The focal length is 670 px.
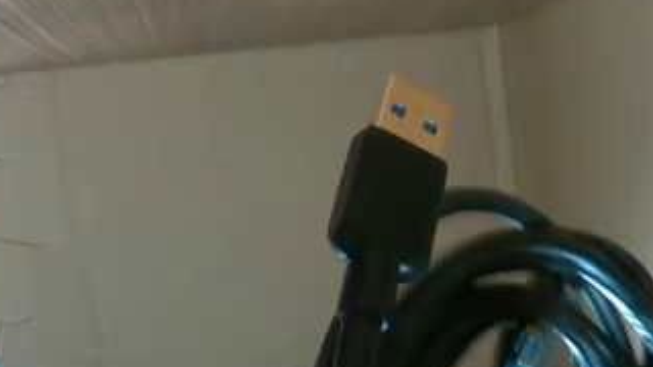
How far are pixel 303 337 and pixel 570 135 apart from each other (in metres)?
0.47

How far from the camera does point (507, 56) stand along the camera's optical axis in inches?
39.11

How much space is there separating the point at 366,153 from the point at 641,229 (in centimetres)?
73.3

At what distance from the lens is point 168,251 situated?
0.93 metres

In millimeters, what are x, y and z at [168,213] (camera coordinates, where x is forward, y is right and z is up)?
(926, -220, -41)

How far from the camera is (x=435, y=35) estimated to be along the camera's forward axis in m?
0.99

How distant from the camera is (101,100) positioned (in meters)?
0.90

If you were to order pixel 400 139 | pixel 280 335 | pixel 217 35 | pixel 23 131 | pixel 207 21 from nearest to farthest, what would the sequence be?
pixel 400 139, pixel 207 21, pixel 217 35, pixel 23 131, pixel 280 335

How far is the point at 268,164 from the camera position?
95.3 cm

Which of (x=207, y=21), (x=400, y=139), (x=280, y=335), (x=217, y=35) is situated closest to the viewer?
(x=400, y=139)

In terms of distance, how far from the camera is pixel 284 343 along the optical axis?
3.169ft

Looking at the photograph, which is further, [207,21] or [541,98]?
[541,98]

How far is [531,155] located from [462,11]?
0.25 meters

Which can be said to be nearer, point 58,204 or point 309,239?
point 58,204

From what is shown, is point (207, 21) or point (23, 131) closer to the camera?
point (207, 21)

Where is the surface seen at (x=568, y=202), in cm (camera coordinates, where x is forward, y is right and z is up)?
(89.5, 32.9, -2.6)

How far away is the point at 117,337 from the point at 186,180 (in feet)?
0.78

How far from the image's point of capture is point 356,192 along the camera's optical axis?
0.11 m

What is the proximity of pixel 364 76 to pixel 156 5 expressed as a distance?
406 millimetres

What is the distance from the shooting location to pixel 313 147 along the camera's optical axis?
966 millimetres

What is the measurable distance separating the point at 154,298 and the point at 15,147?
0.903 ft

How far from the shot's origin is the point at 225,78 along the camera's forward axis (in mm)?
935

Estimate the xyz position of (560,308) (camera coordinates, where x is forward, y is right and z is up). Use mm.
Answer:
(146, 52, -28)
